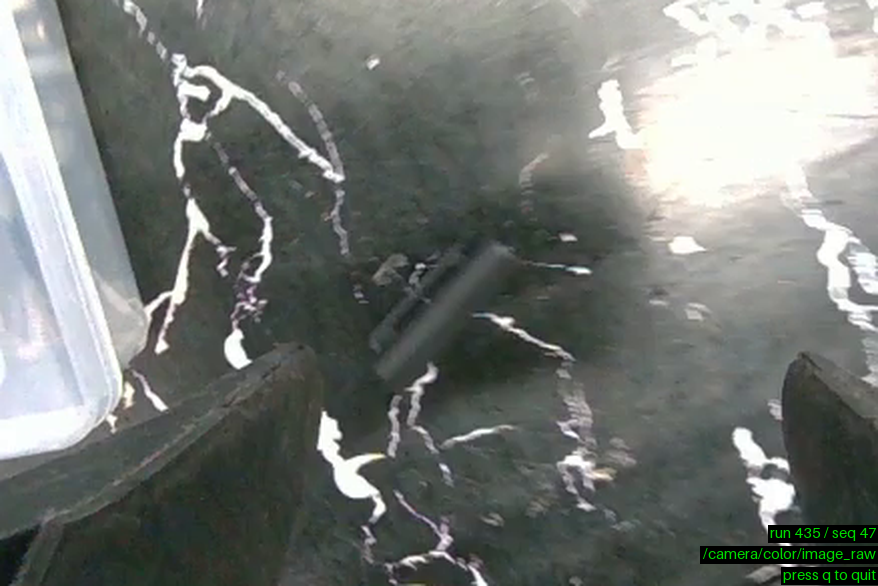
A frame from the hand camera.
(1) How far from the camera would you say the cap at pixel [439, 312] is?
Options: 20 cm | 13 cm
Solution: 20 cm
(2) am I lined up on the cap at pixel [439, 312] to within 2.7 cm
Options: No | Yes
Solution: No
